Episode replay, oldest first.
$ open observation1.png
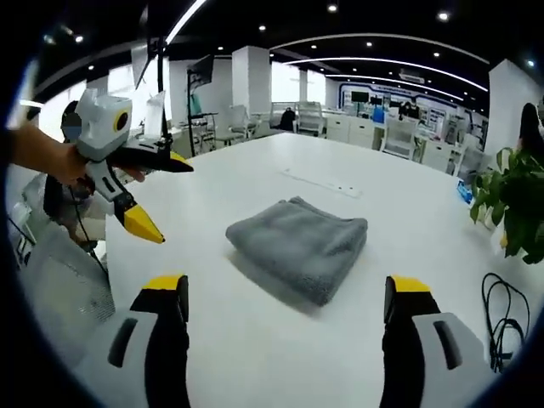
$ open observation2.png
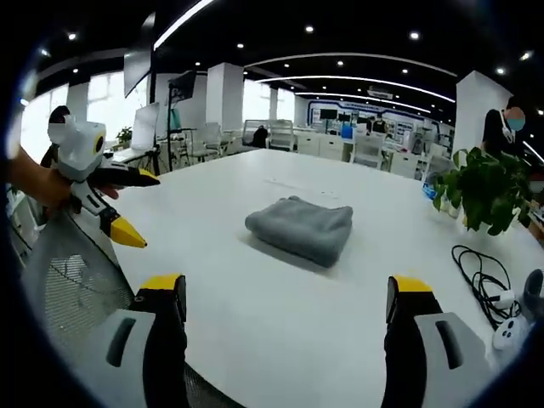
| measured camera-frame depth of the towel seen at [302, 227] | 13.7 inches |
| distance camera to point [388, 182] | 30.8 inches |
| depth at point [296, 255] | 12.8 inches |
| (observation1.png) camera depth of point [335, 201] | 17.2 inches |
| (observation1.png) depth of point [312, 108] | 107.2 inches |
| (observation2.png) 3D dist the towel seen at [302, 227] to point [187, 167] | 29.5 inches |
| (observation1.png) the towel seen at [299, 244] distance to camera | 10.6 inches |
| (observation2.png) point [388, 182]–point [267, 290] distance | 31.3 inches |
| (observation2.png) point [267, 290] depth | 9.9 inches |
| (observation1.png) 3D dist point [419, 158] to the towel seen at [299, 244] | 105.3 inches |
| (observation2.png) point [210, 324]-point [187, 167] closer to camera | point [210, 324] |
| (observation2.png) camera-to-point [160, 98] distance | 131.0 inches |
